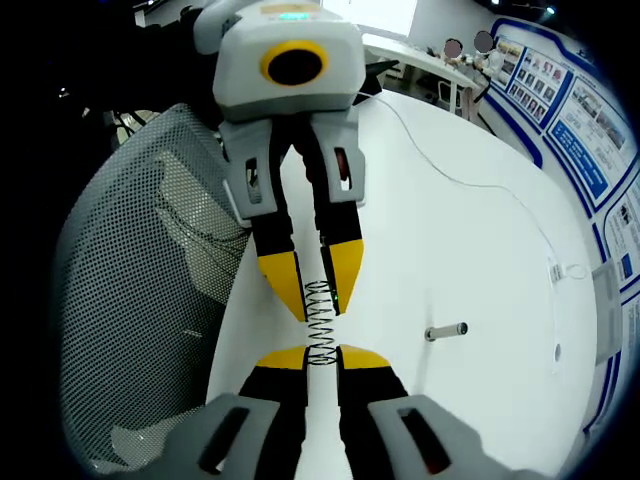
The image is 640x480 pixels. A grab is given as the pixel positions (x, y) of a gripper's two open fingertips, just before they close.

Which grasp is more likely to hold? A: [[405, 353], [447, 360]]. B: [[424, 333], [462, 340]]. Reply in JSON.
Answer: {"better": "B", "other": "misses"}

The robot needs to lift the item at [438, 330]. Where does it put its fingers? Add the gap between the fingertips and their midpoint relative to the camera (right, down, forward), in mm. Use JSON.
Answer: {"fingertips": [[440, 311], [448, 352]], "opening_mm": 45, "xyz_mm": [121, 86, 174]}

